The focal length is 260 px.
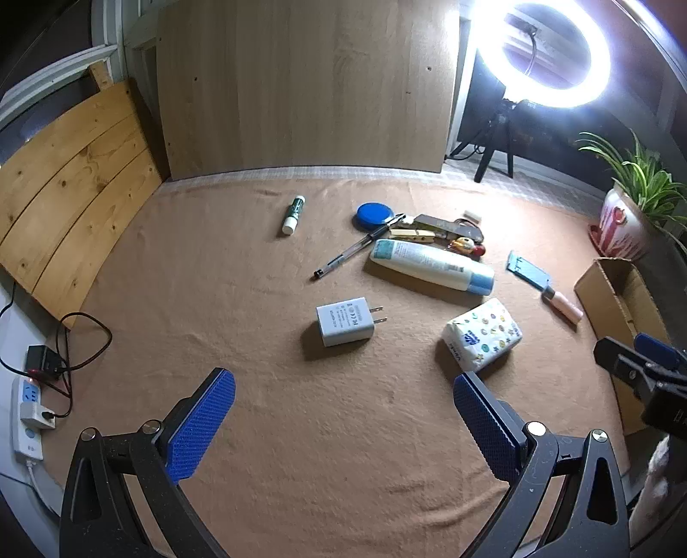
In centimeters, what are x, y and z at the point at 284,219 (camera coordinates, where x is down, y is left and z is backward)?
(-10.1, 8.3, -34.6)

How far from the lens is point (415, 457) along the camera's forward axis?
0.181 m

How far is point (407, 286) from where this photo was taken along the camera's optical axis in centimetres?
28.4

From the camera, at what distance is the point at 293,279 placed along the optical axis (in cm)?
28.5

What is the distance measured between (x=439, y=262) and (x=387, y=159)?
0.273 metres

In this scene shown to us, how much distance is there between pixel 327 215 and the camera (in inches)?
13.88

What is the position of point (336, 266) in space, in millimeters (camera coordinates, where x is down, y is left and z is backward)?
(-30, 9, -298)

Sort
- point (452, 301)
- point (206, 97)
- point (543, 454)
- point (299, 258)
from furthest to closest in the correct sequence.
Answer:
point (206, 97), point (299, 258), point (452, 301), point (543, 454)

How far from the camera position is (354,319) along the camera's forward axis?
0.233 m

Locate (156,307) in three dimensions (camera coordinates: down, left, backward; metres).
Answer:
(0.017, 0.224, -0.257)

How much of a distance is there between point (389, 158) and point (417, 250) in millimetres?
256

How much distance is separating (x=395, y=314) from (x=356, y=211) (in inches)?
6.72

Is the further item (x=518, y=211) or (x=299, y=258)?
(x=518, y=211)

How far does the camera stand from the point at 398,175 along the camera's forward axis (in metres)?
0.435

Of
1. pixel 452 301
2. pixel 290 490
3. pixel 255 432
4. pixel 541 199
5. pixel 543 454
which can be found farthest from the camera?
pixel 541 199

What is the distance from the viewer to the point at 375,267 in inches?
11.77

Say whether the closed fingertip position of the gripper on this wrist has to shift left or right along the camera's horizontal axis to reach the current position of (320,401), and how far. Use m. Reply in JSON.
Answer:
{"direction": "left", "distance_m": 0.020}

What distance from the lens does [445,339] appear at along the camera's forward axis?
0.238 metres

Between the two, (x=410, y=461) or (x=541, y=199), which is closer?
(x=410, y=461)

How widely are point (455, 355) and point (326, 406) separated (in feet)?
0.412

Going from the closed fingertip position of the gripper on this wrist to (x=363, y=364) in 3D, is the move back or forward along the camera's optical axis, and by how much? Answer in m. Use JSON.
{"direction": "forward", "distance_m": 0.101}

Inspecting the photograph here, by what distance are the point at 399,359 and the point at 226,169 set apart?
457mm

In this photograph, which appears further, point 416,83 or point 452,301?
point 416,83

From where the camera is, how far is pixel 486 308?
0.236 meters

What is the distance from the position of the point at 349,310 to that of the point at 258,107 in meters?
0.391

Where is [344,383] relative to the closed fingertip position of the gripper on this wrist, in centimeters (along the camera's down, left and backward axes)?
(4.4, 0.0, -8.9)

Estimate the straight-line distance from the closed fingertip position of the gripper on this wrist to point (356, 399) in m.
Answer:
0.099
